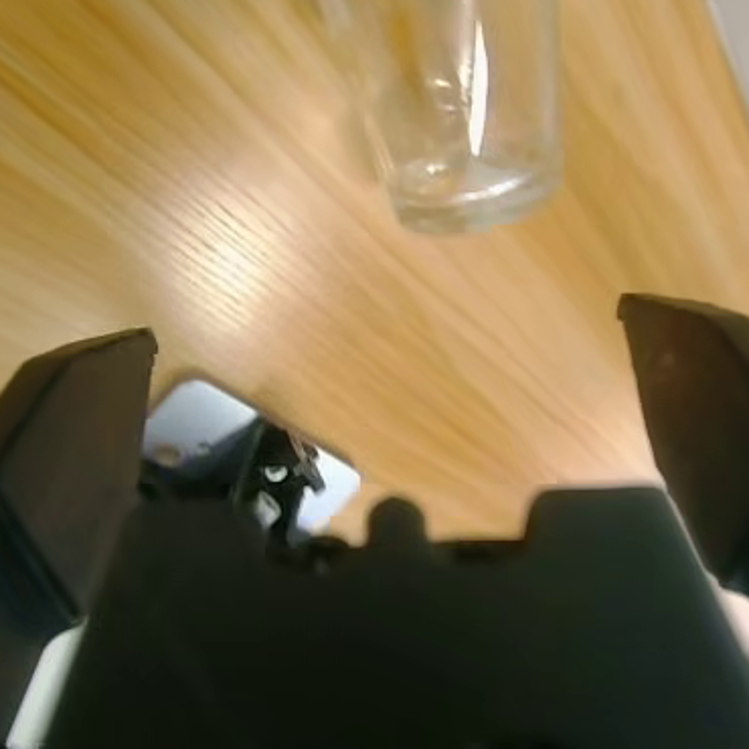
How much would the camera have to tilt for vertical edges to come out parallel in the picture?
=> 52°
